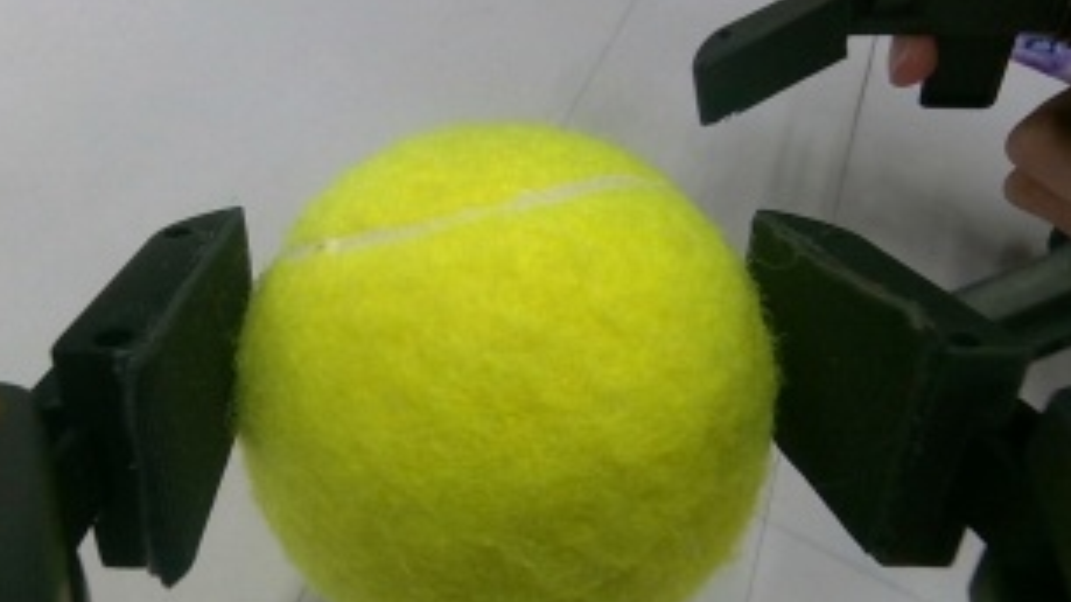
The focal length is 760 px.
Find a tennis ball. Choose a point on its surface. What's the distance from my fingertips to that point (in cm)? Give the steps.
Where the fingertips would meet: pixel (481, 296), depth ≈ 10.8 cm
Tennis ball: pixel (505, 390), depth ≈ 7.7 cm
Ahead = object depth - fingertip depth = 7.7 - 10.8 = -3.1 cm
Right of the fingertips ≈ 0.1 cm
Down from the fingertips ≈ 1.1 cm
Straight-line distance = sqrt(ahead^2 + right^2 + down^2) = sqrt((-3.1)^2 + 0.1^2 + 1.1^2) = 3.3 cm
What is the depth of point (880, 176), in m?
0.265
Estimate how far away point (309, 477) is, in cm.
8.6
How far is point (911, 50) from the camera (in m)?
0.189
